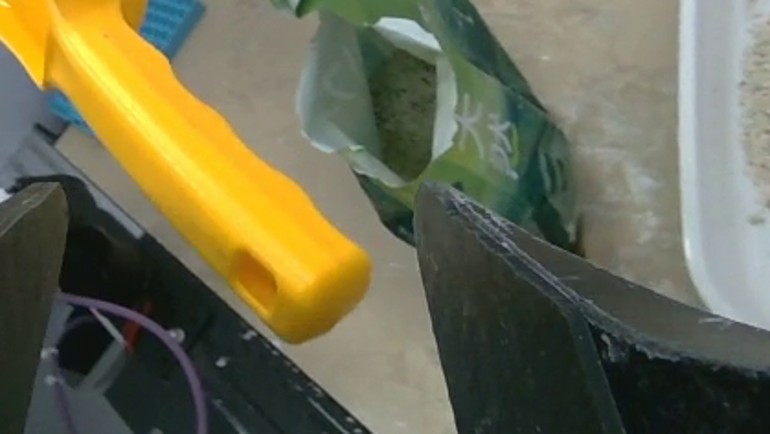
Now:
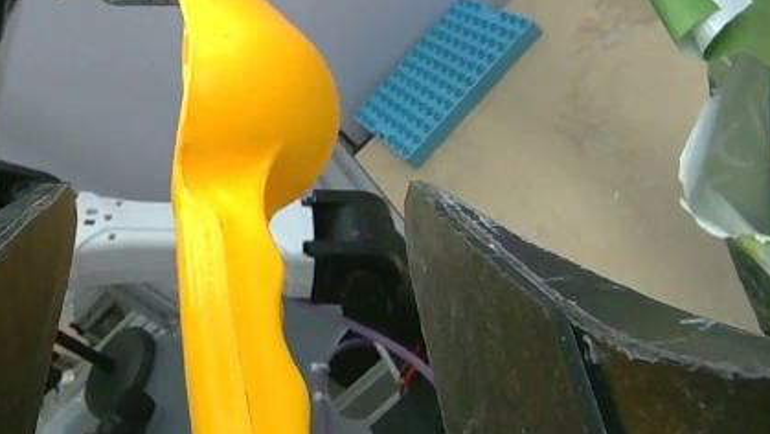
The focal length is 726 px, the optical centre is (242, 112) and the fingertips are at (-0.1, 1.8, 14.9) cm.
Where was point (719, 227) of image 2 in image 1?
[329, 145]
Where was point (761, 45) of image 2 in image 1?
[335, 1]
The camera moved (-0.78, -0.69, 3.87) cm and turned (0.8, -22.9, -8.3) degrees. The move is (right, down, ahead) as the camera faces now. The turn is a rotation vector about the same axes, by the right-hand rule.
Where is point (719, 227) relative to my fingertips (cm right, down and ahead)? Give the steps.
In image 1: (329, 145)
Lens distortion: too large to triangulate
Depth by eye ≈ 26.5 cm
Right of the camera ≈ 17.7 cm
Down from the camera ≈ 4.2 cm
Offset = (right, down, depth) - fingertips = (17.7, 4.2, 26.5) - (-0.1, 1.8, 14.9) = (17.8, 2.4, 11.6) cm
Would the fingertips close on that exact spot? no
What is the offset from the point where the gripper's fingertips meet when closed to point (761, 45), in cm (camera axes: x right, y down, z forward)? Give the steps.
In image 1: (335, 1)
Lens distortion: too large to triangulate
Depth by eye ≈ 25.3 cm
Right of the camera ≈ 18.4 cm
Down from the camera ≈ -2.4 cm
Offset = (right, down, depth) - fingertips = (18.4, -2.4, 25.3) - (-0.1, 1.8, 14.9) = (18.5, -4.2, 10.4) cm
Would the fingertips close on that exact spot? no
